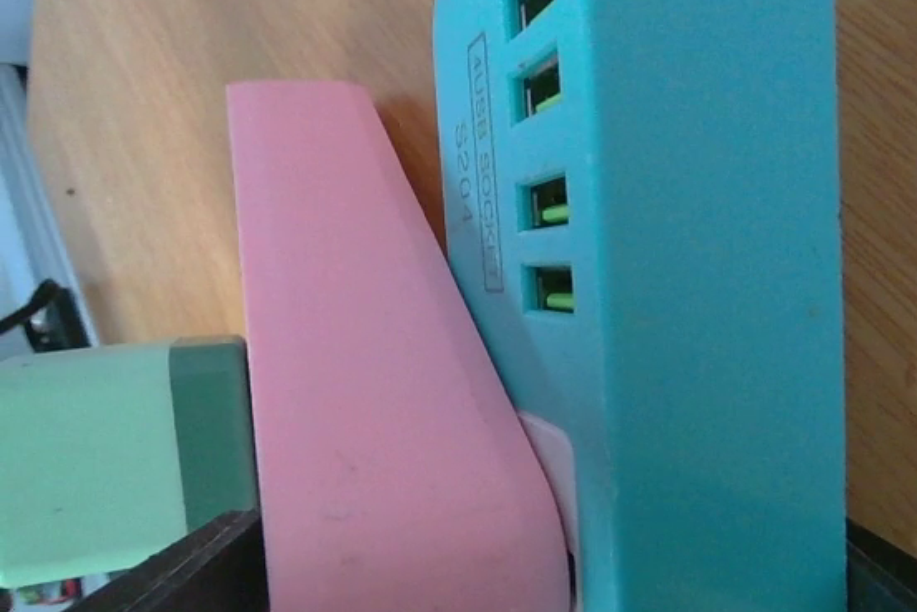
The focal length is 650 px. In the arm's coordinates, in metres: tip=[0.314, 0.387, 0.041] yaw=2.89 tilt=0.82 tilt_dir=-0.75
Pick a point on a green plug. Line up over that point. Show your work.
Green plug: pixel (100, 458)
Going straight down, the gripper lands at: (530, 543)
Offset right in the picture ≈ -0.061 m
Offset up in the picture ≈ 0.008 m
Picture right, in the arm's axes = (cos(yaw), sin(yaw)) = (cos(2.89), sin(2.89)) = (-0.969, 0.249)
Picture up, in the arm's axes = (-sin(yaw), cos(yaw)) = (-0.249, -0.969)
Move = offset right × picture right + offset up × picture up = -0.061 × (-0.969, 0.249) + 0.008 × (-0.249, -0.969) = (0.057, -0.023) m
Goal = tip + move = (0.314, 0.387) + (0.057, -0.023) = (0.371, 0.364) m
Distance to move = √(0.057² + (-0.023)²) = 0.061 m
Lined up already (within 0.02 m)? 0.061 ≥ 0.02, so no
